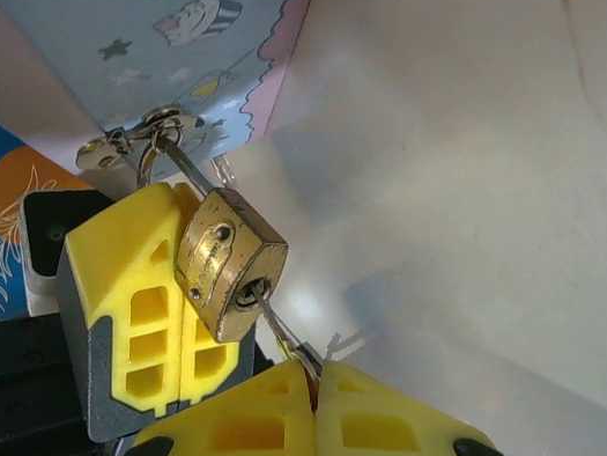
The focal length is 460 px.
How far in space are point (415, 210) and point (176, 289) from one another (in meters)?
0.065

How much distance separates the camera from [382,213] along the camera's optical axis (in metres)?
0.130

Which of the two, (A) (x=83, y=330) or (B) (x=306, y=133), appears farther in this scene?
(B) (x=306, y=133)

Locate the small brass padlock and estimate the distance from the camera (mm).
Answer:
(228, 265), 106 mm

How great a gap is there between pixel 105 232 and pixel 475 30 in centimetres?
10.2

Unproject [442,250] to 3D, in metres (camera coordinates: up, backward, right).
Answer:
(-0.005, -0.107, 0.033)

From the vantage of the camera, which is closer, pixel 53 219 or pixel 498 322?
pixel 498 322

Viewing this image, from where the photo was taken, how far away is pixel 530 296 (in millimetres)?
83

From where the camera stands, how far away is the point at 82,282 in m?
0.117

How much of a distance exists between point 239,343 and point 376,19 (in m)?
0.101

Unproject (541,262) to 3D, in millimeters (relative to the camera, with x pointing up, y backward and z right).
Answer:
(-6, -76, 40)

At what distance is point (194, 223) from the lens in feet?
0.370

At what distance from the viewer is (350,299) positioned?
0.698 feet

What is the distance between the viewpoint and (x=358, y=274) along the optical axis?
181mm

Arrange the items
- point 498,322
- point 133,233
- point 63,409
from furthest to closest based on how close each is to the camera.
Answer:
point 63,409 → point 133,233 → point 498,322

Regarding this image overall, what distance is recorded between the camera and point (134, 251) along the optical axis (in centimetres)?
11.4

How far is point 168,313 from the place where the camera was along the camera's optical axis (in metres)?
0.122

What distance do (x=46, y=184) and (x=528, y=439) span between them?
2.415 feet

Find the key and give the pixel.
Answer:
(278, 329)
